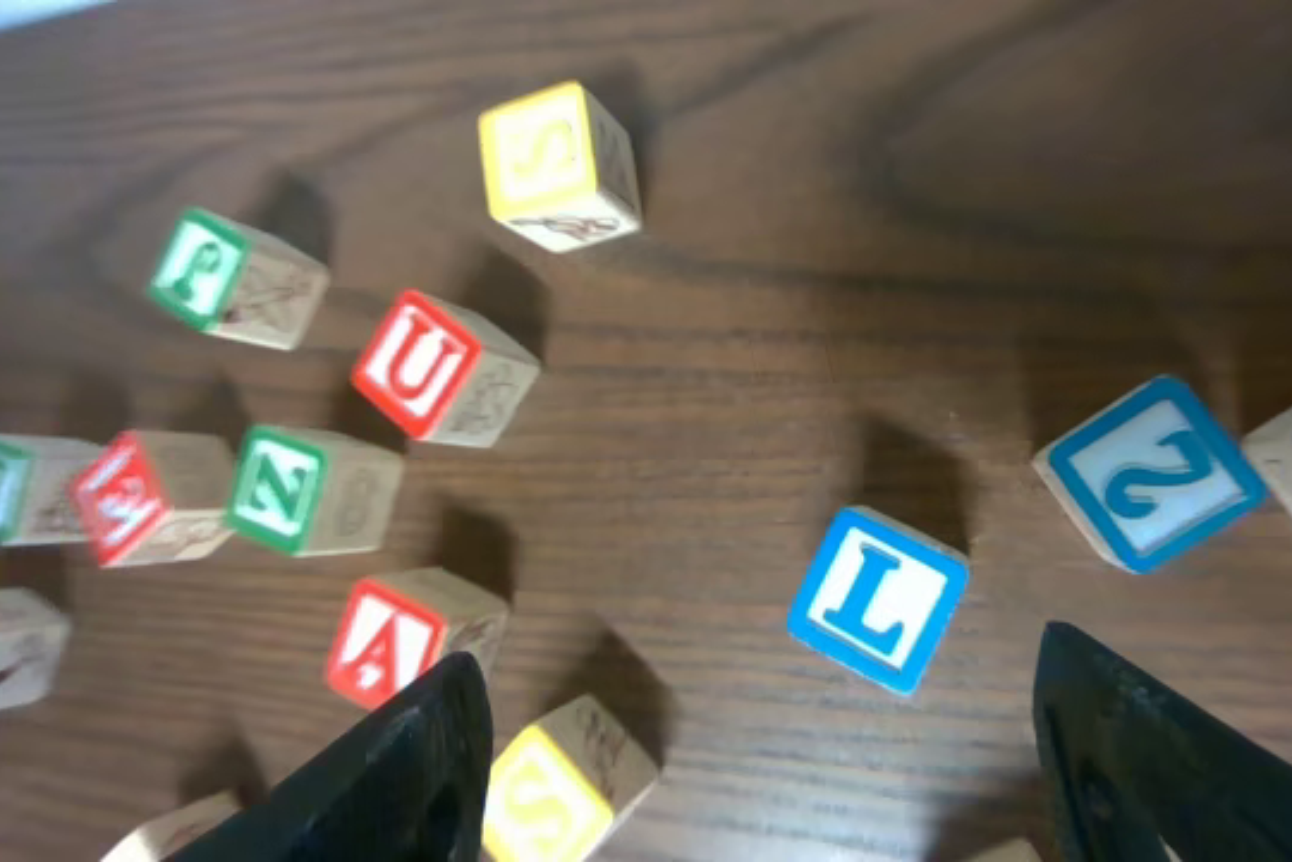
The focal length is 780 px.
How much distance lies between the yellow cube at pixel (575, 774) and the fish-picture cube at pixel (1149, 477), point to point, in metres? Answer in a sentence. The real-world distance between the yellow cube at pixel (575, 774) and the fish-picture cube at pixel (1149, 477) is approximately 0.140 m.
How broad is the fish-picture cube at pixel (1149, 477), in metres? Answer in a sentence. To grasp the fish-picture cube at pixel (1149, 477), the gripper must open about 0.032 m.
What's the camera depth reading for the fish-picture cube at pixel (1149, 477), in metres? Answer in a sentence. From where the picture was taken, the fish-picture cube at pixel (1149, 477) is about 0.151 m away.
